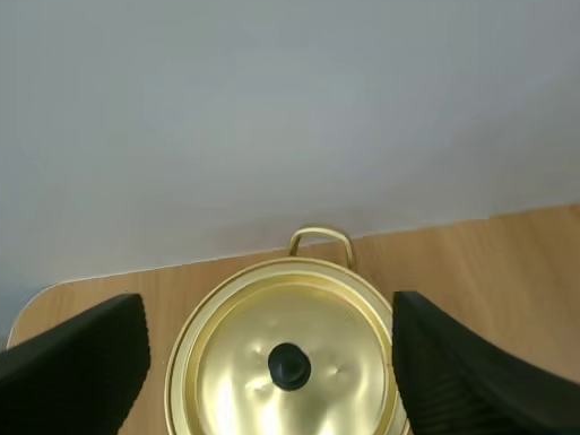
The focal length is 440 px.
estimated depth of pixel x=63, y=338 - 0.09 m
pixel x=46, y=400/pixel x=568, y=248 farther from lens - Pixel x=568, y=248
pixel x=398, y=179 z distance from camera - 0.35 m
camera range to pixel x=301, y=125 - 0.29 m
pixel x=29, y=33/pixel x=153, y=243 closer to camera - Pixel x=29, y=33
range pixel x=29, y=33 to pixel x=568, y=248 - 0.44 m
